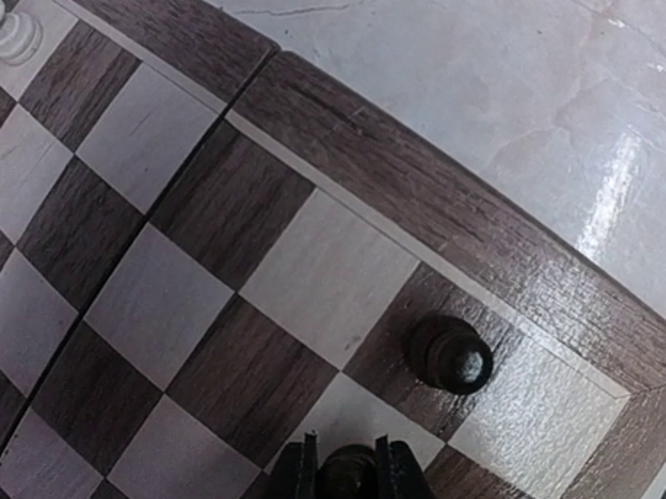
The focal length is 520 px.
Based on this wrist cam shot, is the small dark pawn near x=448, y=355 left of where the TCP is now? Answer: no
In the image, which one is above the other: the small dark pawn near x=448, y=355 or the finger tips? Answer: the small dark pawn near x=448, y=355
